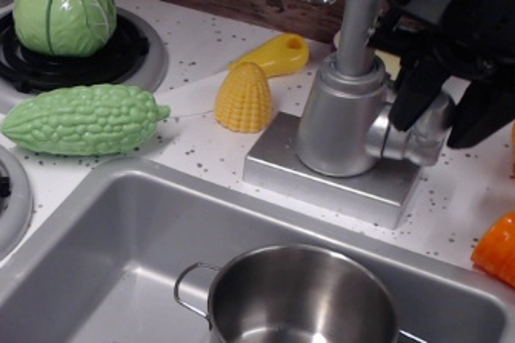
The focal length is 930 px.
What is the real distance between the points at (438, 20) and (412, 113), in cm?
5.1
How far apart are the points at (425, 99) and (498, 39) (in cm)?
4.4
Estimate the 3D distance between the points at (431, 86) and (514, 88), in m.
0.036
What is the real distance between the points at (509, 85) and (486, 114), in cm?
1.8
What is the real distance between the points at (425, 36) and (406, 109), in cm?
3.5
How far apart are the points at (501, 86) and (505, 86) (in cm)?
0.3
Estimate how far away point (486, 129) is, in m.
0.437
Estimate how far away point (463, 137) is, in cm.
45.0
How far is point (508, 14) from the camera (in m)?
0.383
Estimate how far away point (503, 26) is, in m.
0.389
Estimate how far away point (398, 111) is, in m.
0.442
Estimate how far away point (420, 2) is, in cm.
40.4
